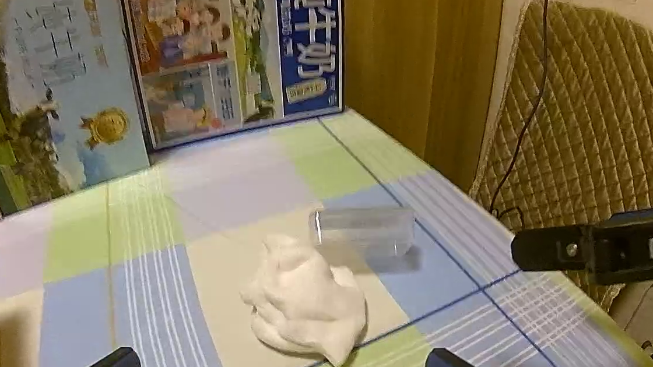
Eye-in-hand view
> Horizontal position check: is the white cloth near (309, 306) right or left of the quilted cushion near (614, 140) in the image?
Left
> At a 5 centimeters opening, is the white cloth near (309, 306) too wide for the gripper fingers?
Yes
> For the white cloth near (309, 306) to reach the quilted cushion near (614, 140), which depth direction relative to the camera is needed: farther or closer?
Farther
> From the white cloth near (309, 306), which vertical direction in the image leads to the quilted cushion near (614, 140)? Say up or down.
Up
